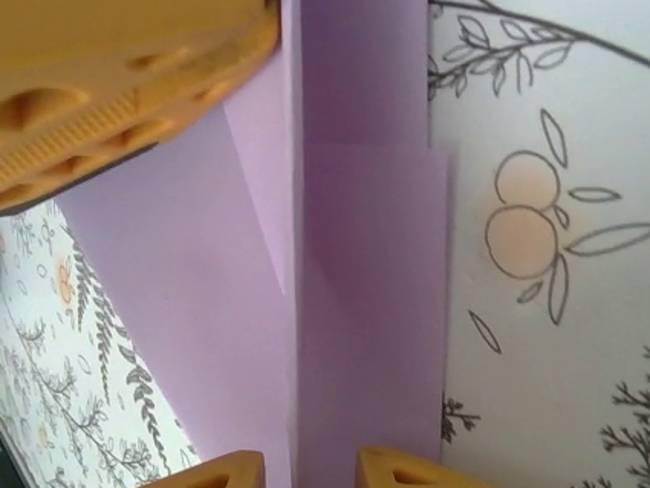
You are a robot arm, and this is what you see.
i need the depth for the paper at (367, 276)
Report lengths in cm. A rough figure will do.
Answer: about 9 cm
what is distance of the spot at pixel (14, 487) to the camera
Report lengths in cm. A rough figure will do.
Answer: about 31 cm
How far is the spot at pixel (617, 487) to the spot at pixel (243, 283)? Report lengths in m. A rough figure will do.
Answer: about 0.08 m
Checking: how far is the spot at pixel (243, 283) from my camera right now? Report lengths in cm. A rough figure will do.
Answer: about 12 cm
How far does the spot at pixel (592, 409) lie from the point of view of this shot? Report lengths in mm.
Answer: about 74 mm
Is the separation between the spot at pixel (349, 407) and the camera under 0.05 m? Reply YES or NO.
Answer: NO
